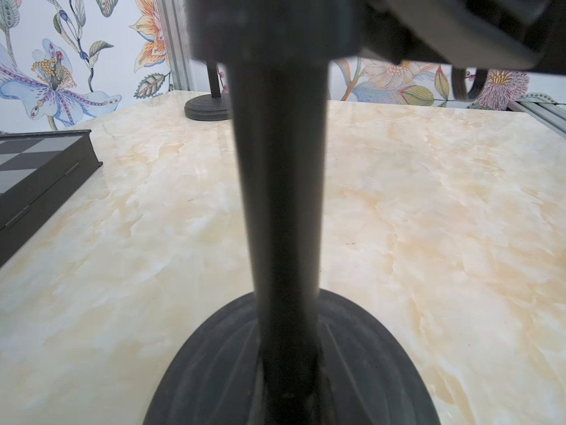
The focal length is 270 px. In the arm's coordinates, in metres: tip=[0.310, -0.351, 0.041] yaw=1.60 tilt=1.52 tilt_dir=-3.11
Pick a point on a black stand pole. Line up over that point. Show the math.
Black stand pole: at (208, 107)
Going straight down, the gripper lands at: (293, 404)
Gap right in the picture ~ -0.139 m
Gap up in the picture ~ 0.392 m
Picture right, in the arm's axes = (cos(yaw), sin(yaw)) = (cos(1.60), sin(1.60)) = (-0.029, 1.000)
Picture up, in the arm's axes = (-sin(yaw), cos(yaw)) = (-1.000, -0.029)
Move = gap right * picture right + gap up * picture up = -0.139 * (-0.029, 1.000) + 0.392 * (-1.000, -0.029) = (-0.388, -0.150) m
Target = tip + move = (0.310, -0.351) + (-0.388, -0.150) = (-0.078, -0.501) m
Length of the move = sqrt((-0.388)**2 + (-0.150)**2) = 0.416 m
Lined up already (within 0.02 m)? 0.416 >= 0.02, so no
